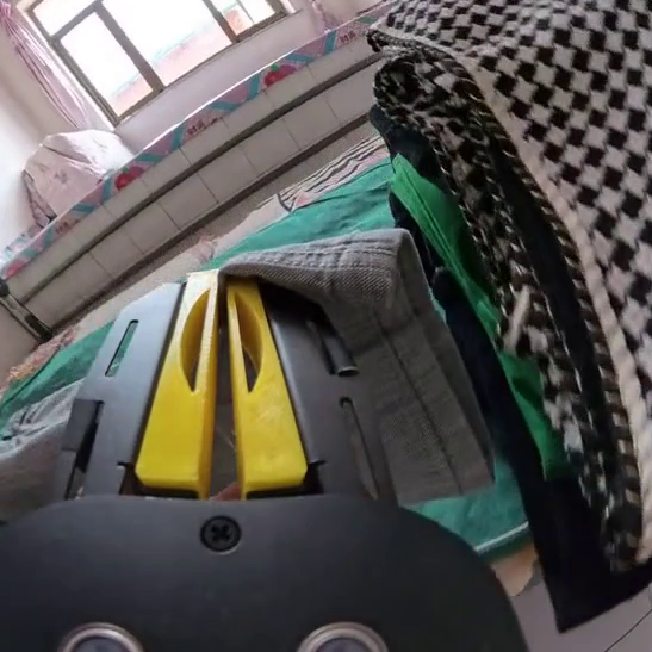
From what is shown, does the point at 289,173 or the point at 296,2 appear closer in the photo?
the point at 289,173

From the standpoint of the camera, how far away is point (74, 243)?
1.883 metres

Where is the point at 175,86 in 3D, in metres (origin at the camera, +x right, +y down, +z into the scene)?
(-1.804, -3.166, 3.358)

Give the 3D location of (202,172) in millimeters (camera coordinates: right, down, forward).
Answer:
(-795, -1035, 1977)

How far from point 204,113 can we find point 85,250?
4.350ft

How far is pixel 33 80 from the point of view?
7.879 feet

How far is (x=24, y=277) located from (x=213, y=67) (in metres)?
3.568

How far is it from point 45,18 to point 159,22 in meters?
1.695

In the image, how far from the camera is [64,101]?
269.9 centimetres

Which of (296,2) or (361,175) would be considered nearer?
(361,175)

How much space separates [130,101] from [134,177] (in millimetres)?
2908

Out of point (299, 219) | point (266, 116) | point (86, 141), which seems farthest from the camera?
point (86, 141)

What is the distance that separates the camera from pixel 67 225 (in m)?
1.788

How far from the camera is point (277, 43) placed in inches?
134.94

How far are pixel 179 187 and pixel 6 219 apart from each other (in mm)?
2123

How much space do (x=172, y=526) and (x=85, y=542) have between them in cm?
1.5

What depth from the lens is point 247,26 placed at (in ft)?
11.019

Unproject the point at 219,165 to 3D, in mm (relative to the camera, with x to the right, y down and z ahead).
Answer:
(-673, -1084, 1997)

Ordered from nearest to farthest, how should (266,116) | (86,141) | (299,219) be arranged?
(299,219)
(266,116)
(86,141)

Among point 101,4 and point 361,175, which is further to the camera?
point 101,4

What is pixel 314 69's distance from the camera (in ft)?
6.096

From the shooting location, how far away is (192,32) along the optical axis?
3.165 m

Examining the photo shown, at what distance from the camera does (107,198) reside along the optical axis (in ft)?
5.953
